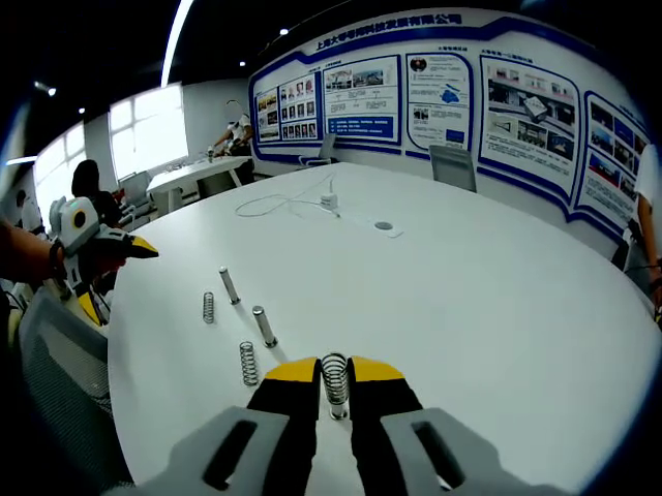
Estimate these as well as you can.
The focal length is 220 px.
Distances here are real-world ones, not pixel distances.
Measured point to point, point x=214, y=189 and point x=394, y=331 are 2.99 m apart.
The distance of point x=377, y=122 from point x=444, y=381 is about 2.55 m.
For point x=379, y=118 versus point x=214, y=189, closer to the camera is point x=379, y=118.
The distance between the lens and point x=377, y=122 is 2.10 m.
